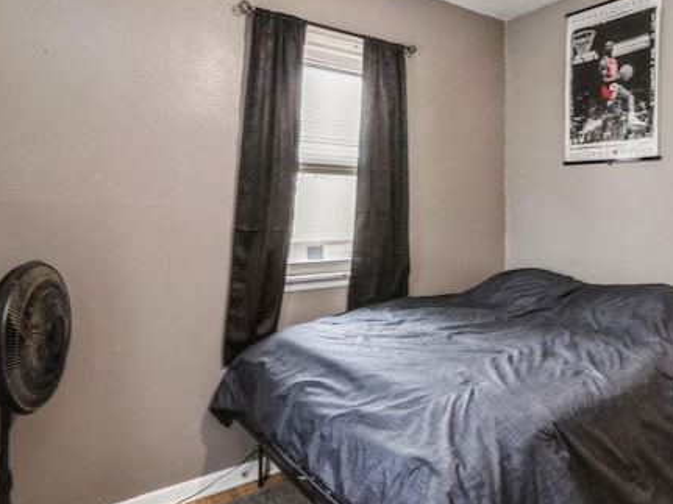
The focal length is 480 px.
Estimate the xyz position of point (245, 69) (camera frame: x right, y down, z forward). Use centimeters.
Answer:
(-40, -84, 229)

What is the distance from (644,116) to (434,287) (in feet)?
4.91

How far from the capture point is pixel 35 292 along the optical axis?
156cm

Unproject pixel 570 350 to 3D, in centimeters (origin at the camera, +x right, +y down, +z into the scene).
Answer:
(91, 38, 178)

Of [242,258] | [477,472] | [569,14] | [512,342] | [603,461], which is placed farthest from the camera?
[569,14]

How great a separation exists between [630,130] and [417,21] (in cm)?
136

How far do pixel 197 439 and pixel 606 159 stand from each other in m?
2.58

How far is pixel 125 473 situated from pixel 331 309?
117 cm

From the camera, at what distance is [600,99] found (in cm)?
262

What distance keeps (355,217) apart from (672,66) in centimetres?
180

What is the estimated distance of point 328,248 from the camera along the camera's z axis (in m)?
2.65

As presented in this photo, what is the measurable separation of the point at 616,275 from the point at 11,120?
291cm

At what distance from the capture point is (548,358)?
1702 mm

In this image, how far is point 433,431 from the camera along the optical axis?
4.00ft

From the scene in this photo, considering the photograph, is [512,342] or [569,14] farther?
[569,14]

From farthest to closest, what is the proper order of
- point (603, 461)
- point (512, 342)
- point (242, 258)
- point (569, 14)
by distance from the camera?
point (569, 14)
point (242, 258)
point (512, 342)
point (603, 461)

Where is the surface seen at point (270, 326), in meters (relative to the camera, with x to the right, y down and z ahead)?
(-0.30, 0.36, 2.37)

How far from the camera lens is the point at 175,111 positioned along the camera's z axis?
2.16m

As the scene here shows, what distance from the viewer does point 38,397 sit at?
161 cm

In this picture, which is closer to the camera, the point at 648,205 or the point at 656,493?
the point at 656,493

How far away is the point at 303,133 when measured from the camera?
2.54m

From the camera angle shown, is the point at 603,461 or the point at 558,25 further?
the point at 558,25

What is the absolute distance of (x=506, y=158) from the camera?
3229 mm
